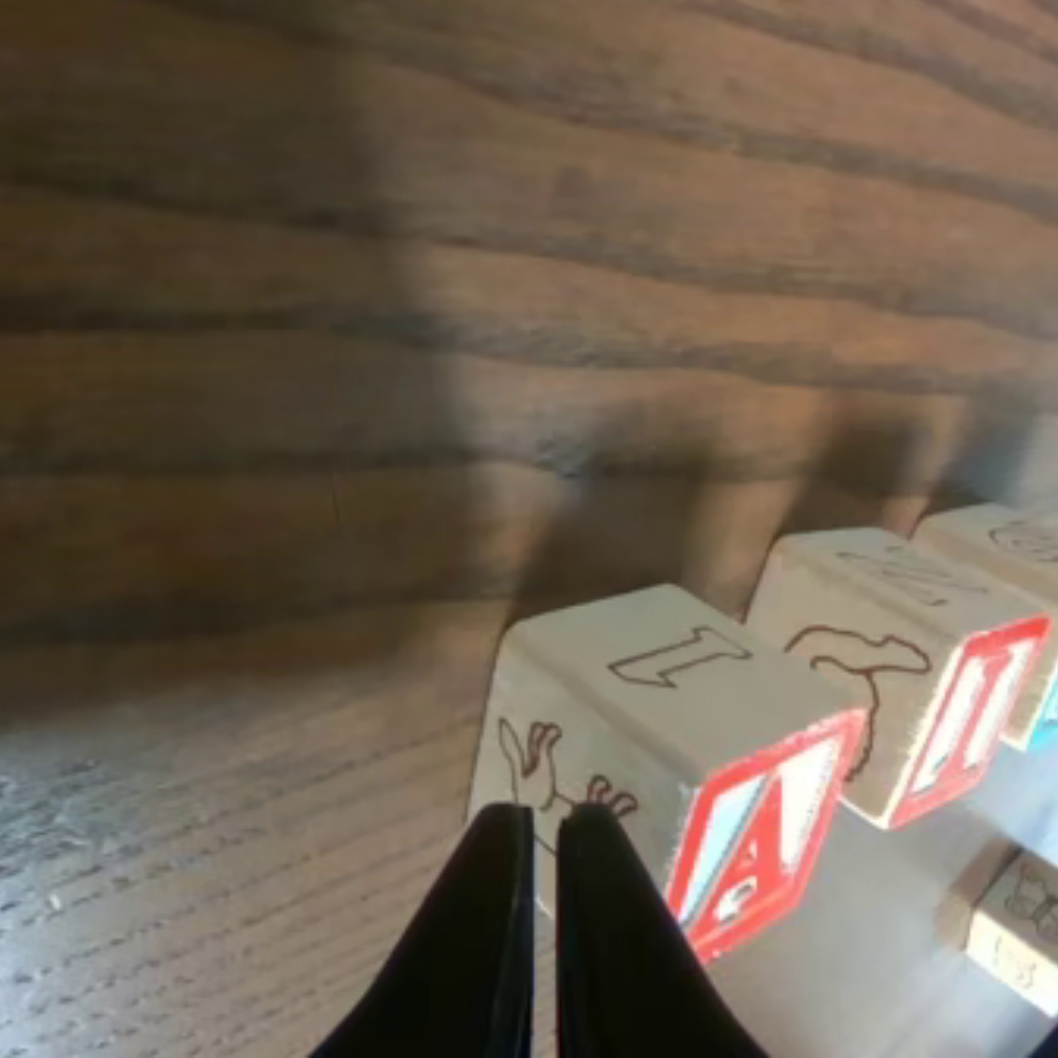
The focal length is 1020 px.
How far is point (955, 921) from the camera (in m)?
0.31
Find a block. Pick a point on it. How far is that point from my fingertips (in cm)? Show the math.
Where the fingertips would meet: at (528, 854), depth ≈ 9.5 cm
Block: at (660, 717), depth ≈ 10.2 cm
Ahead = object depth - fingertip depth = 10.2 - 9.5 = 0.7 cm
Right of the fingertips ≈ 1.3 cm
Down from the fingertips ≈ -1.1 cm
Distance = √(ahead² + right² + down²) = √(0.7² + 1.3² + (-1.1)²) = 1.8 cm
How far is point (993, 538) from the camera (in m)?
0.17
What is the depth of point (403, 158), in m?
0.08
